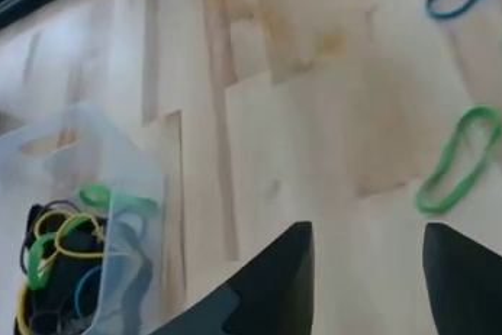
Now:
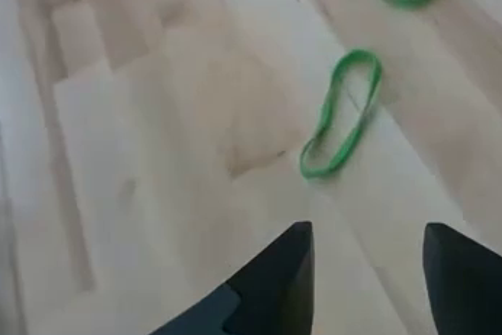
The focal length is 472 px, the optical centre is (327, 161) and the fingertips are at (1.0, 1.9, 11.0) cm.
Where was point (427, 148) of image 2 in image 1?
out of view
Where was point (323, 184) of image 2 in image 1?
[432, 219]
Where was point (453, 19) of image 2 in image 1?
out of view
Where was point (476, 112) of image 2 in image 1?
out of view
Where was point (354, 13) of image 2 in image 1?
[486, 70]
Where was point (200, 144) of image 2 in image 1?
[335, 164]
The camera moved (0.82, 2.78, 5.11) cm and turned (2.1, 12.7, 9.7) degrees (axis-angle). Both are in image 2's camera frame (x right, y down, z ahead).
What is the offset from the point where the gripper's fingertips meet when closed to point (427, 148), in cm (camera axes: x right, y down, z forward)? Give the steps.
In image 1: out of view, so can't triangulate
Depth by eye ≈ 22.6 cm
Right of the camera = (x − centre x) × depth ÷ focal length = (427 − 327) × 22.6 ÷ 472 = 4.8 cm
Down from the camera = (y − centre y) × depth ÷ focal length = (148 − 161) × 22.6 ÷ 472 = -0.6 cm
Offset = (right, down, depth) − fingertips = (4.8, -0.6, 22.6) − (1.0, 1.9, 11.0) = (3.8, -2.5, 11.6) cm
If I closed now, would that point be between the fingertips? no
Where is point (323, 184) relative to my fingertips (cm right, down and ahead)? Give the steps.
In image 1: (432, 219)
Lens distortion: small
With the camera's turn undone = (432, 219) rotated by (-2.1, -12.7, -9.7) degrees = (336, 225)
Parallax in y = 225 − 184 = 41 px
Pixels from centre = 225 − 161 = 64 px
Depth = (focal length × move down − pixels from centre × move ahead) ÷ parallax = (472 × 2.78 − 64 × 5.11) ÷ 41 = (1312.16 − 327.04) ÷ 41 = 985.12 ÷ 41 = 24.0 cm
Right of the camera = (x − centre x) × depth ÷ focal length = (323 − 327) × 24.0 ÷ 472 = -0.2 cm
Down from the camera = (y − centre y) × depth ÷ focal length = (184 − 161) × 24.0 ÷ 472 = 1.2 cm
Offset = (right, down, depth) − fingertips = (-0.2, 1.2, 24.0) − (1.0, 1.9, 11.0) = (-1.2, -0.7, 13.0) cm
If I closed now, would that point be between the fingertips? no
